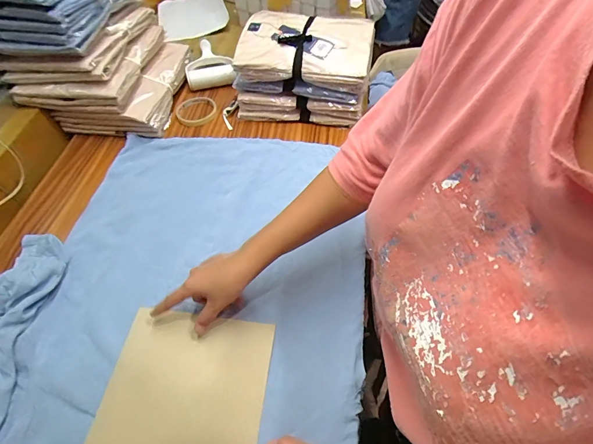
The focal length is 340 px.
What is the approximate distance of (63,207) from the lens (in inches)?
24.47

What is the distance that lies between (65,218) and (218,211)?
29.3 centimetres

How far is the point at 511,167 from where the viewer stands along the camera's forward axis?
18.3 cm

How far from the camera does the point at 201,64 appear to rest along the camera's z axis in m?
0.794

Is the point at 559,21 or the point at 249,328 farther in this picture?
the point at 249,328

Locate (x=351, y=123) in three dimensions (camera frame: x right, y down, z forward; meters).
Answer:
(0.116, -0.208, 0.710)

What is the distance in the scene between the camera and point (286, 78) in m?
0.661

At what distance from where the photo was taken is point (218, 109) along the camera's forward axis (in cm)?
75.4

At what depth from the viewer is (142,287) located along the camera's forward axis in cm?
52.2

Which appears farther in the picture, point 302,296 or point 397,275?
point 302,296

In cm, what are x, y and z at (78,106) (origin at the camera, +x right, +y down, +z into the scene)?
(-41.9, -22.3, 64.5)

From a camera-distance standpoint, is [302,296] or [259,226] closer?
[302,296]

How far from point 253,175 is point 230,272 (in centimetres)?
26.1

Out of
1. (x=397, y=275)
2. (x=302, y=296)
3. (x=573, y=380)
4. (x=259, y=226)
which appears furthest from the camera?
(x=259, y=226)

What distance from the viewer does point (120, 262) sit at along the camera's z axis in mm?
539

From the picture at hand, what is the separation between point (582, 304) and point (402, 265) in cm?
12.7

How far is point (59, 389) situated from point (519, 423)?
0.519 metres

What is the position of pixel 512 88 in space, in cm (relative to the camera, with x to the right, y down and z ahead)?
(11.8, -7.3, 18.4)

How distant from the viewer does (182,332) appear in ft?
1.539

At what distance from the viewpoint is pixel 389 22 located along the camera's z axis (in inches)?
51.88

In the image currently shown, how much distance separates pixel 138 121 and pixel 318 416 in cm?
59.9

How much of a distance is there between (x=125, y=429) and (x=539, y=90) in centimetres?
50.9

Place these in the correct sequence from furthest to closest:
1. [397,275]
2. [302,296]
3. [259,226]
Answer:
1. [259,226]
2. [302,296]
3. [397,275]
